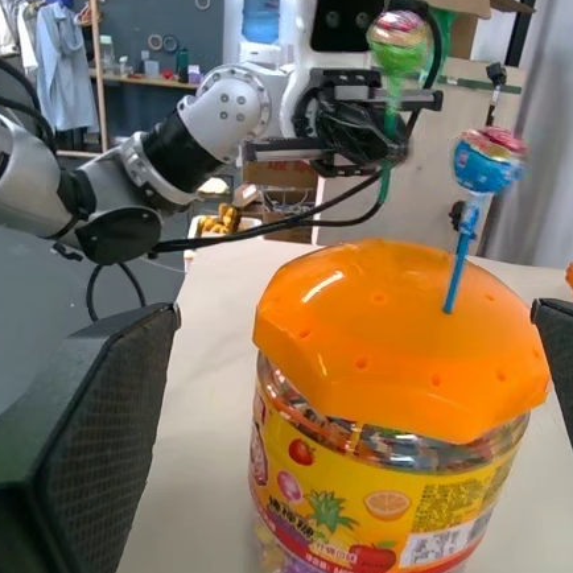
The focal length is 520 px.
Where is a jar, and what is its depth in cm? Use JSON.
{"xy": [392, 404], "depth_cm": 18.8}
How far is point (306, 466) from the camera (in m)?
0.212
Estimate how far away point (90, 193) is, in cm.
36.8
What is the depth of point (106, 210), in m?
0.371
